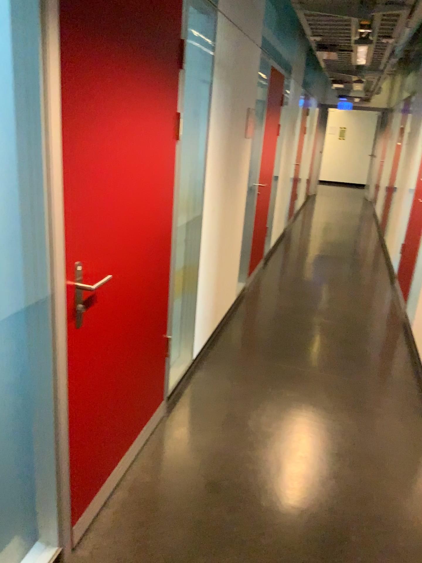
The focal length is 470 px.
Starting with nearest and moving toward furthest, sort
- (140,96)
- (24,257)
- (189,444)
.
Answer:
(24,257) → (140,96) → (189,444)

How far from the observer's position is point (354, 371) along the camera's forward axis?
329 cm

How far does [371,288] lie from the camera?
16.4 feet

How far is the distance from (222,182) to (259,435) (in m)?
1.59

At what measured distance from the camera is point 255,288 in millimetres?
4770

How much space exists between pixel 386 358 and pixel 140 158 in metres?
2.57

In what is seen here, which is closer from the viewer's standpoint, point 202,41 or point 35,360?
point 35,360

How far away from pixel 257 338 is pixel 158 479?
5.53 feet

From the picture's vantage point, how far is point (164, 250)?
2.25 metres

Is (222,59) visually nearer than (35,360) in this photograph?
No

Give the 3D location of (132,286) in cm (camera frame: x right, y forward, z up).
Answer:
(-33, 195, -4)

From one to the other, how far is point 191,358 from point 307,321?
1.35 metres

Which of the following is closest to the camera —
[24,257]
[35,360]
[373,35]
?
[24,257]

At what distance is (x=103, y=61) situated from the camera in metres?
1.44

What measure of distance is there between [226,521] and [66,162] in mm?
1566

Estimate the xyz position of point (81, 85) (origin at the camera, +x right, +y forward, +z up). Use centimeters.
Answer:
(-37, 135, 55)

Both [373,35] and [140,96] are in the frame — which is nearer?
[140,96]

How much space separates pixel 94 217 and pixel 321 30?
302 centimetres

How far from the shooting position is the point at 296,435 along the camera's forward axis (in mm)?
2553

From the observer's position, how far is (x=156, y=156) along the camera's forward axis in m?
1.98

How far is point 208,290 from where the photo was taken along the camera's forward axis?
3.22 m

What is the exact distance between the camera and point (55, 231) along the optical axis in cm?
135

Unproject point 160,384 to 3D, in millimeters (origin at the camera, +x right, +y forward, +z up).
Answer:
(-267, 2514, -589)
